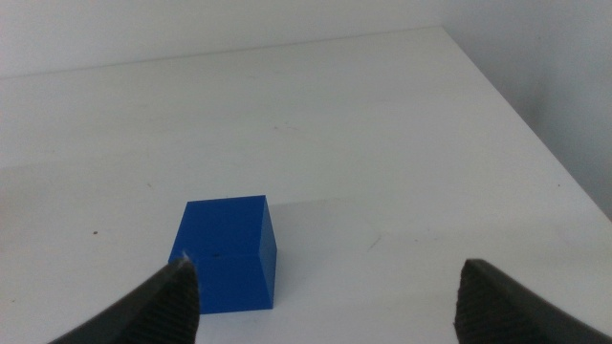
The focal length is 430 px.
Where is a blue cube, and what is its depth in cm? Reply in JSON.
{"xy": [225, 253], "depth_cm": 24.2}
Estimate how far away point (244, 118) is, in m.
0.46
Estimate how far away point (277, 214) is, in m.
0.34
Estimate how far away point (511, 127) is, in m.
0.40
